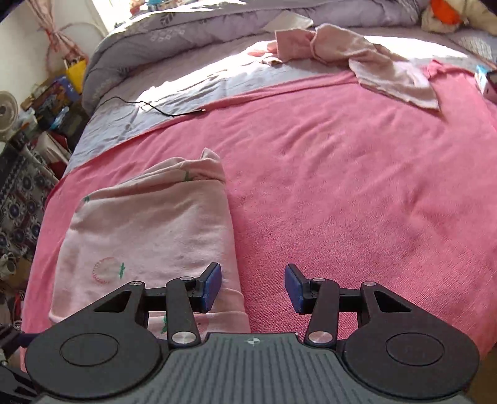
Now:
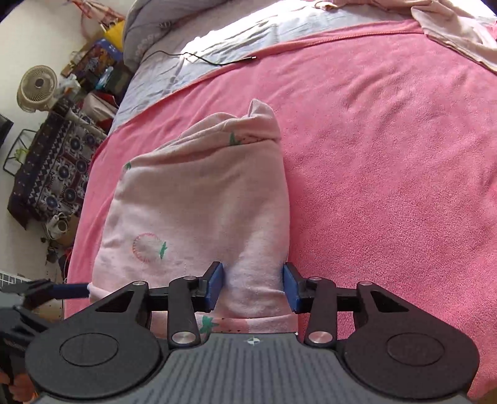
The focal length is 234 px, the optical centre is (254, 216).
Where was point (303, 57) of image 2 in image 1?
[247, 110]
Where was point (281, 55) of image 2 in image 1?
[228, 108]
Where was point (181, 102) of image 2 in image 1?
[135, 149]
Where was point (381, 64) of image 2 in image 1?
[316, 114]
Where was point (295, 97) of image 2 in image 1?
[238, 146]
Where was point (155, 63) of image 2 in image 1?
[111, 108]
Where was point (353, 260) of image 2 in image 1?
hidden
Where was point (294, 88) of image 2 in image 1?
[237, 138]
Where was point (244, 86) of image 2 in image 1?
[194, 136]
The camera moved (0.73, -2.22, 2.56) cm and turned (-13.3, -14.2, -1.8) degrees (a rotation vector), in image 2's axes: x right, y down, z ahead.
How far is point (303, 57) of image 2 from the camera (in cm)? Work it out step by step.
Same point in image 1: (247, 110)
Lens distortion: too large to triangulate
Depth ≈ 27.7 cm
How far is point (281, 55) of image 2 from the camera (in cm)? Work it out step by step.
Same point in image 1: (228, 108)
Lens distortion: too large to triangulate
Depth ≈ 29.9 cm
